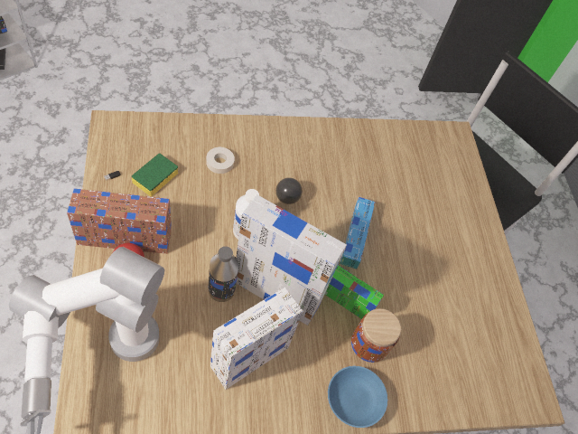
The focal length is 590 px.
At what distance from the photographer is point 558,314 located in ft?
8.34

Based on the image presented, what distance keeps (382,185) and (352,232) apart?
0.21 m

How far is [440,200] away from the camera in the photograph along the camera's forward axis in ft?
5.17

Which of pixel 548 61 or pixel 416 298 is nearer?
pixel 416 298

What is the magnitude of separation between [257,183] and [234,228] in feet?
0.55

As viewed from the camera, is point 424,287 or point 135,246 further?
point 424,287

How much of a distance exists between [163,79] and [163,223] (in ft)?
6.06

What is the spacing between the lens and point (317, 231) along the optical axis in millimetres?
1124

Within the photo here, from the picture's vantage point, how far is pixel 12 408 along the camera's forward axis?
2.04m

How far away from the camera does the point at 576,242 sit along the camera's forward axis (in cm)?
276.0

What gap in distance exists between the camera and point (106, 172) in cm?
147.4

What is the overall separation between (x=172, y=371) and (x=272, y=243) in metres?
0.35

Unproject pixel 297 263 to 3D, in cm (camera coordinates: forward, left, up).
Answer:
(115.2, -1.7, -9.0)

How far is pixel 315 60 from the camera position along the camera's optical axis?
3.17m

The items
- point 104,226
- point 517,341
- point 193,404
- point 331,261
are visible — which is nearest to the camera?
point 331,261

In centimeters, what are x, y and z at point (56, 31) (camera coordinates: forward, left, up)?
(301.1, 117.9, 94.1)

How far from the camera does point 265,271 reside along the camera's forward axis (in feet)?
4.08
